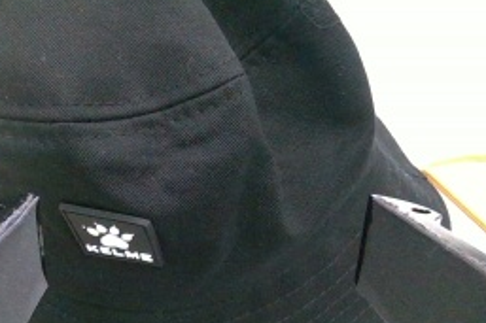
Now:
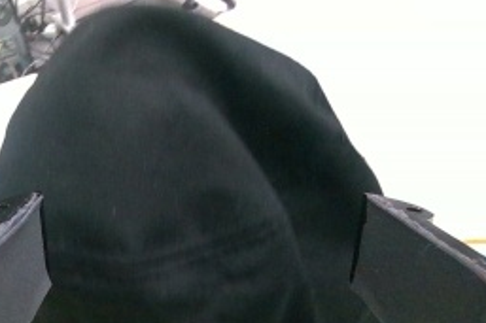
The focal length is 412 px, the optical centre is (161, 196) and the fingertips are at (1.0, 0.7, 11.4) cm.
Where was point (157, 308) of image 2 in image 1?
[100, 172]
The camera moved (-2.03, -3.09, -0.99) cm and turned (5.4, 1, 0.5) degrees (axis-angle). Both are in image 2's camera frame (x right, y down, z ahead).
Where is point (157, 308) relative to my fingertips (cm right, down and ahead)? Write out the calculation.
Match in image 1: (100, 172)
Lens distortion: small
With the camera's turn undone = (100, 172) rotated by (-5.4, -1, -0.5) degrees = (93, 211)
Disparity in y = 211 - 308 = -97 px
Pixels from centre = 211 - 196 = 15 px
Depth = (focal length · move down - pixels from centre · move ahead) / disparity = (412 · (-3.09) - 15 · (-0.99)) / (-97) = (-1273.08 - (-14.85)) / (-97) = -1258.23 / (-97) = 13.0 cm
Right of the camera = (x - centre x) · depth / focal length = (157 - 161) · 13.0 / 412 = -0.1 cm
Down from the camera = (y - centre y) · depth / focal length = (308 - 196) · 13.0 / 412 = 3.5 cm
Offset = (right, down, depth) - fingertips = (-0.1, 3.5, 13.0) - (1.0, 0.7, 11.4) = (-1.1, 2.8, 1.6) cm
Would the fingertips close on that exact spot? no
